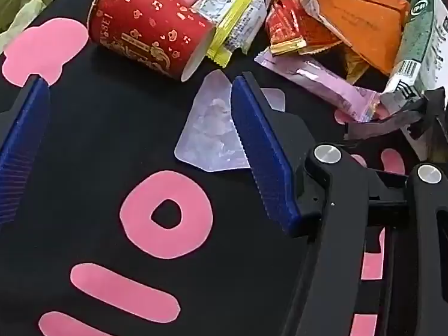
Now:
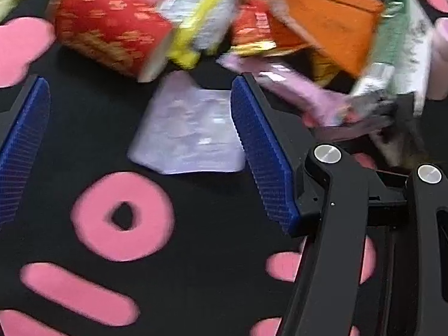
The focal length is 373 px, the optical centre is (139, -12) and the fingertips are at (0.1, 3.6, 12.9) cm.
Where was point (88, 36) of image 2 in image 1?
[126, 37]
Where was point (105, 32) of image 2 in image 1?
[143, 33]
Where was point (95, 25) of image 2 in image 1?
[132, 26]
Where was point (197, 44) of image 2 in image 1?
[231, 43]
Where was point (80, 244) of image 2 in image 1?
[128, 243]
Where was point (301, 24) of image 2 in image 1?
[332, 22]
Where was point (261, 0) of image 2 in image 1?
out of view
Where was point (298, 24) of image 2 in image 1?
[329, 22]
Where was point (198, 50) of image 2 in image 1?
[232, 49]
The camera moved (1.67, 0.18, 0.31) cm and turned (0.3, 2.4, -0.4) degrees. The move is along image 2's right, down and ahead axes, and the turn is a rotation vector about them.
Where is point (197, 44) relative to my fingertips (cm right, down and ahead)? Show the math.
Match in image 1: (231, 43)
Lens distortion: too large to triangulate
Depth ≈ 30.7 cm
Right of the camera = (x - centre x) * depth / focal length = (197 - 139) * 30.7 / 373 = 4.8 cm
Down from the camera = (y - centre y) * depth / focal length = (44 - (-12)) * 30.7 / 373 = 4.6 cm
From the fingertips = (right, down, depth) - fingertips = (4.8, 4.6, 30.7) - (0.1, 3.6, 12.9) = (4.7, 1.0, 17.8) cm
Between the fingers? no
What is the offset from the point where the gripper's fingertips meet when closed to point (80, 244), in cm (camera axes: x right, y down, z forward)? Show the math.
Match in image 1: (128, 243)
Lens distortion: too large to triangulate
Depth ≈ 17.6 cm
Right of the camera ≈ -3.4 cm
Down from the camera ≈ 14.7 cm
From the fingertips = (right, down, depth) - fingertips = (-3.4, 14.7, 17.6) - (0.1, 3.6, 12.9) = (-3.5, 11.1, 4.7) cm
Between the fingers? no
